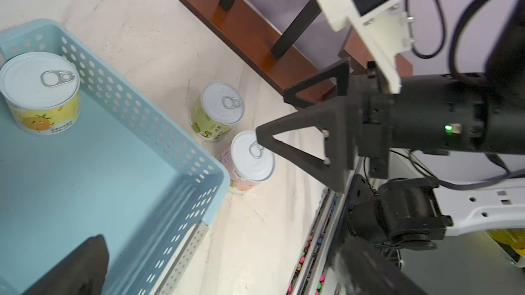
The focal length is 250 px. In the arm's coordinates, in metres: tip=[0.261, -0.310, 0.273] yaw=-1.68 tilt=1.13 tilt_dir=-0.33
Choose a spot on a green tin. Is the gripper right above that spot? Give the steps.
Green tin: at (218, 112)
Spot straight below the gripper: (138, 281)
Offset right in the image ≈ 0.071 m
Offset up in the image ≈ 0.203 m
Image right, in the arm's axes = (cos(yaw), sin(yaw)) = (cos(-1.68), sin(-1.68)) = (-0.109, -0.994)
Image up, in the arm's axes = (-sin(yaw), cos(yaw)) = (0.994, -0.109)
Move = offset right · image right + offset up · image up = 0.071 · (-0.109, -0.994) + 0.203 · (0.994, -0.109) = (0.194, -0.093) m
Target = tip + move = (0.261, -0.310) + (0.194, -0.093) = (0.455, -0.403) m
Length of the move = √(0.194² + (-0.093)²) = 0.215 m
Lined up (within 0.02 m)? 0.215 ≥ 0.02, so no
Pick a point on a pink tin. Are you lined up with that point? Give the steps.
Pink tin: at (251, 161)
Spot straight below the gripper: (138, 281)
Offset right in the image ≈ 0.125 m
Offset up in the image ≈ 0.137 m
Image right, in the arm's axes = (cos(yaw), sin(yaw)) = (cos(-1.68), sin(-1.68)) = (-0.109, -0.994)
Image up, in the arm's axes = (-sin(yaw), cos(yaw)) = (0.994, -0.109)
Move = offset right · image right + offset up · image up = 0.125 · (-0.109, -0.994) + 0.137 · (0.994, -0.109) = (0.123, -0.139) m
Target = tip + move = (0.261, -0.310) + (0.123, -0.139) = (0.384, -0.449) m
Length of the move = √(0.123² + (-0.139)²) = 0.186 m
Lined up (within 0.02 m)? 0.186 ≥ 0.02, so no
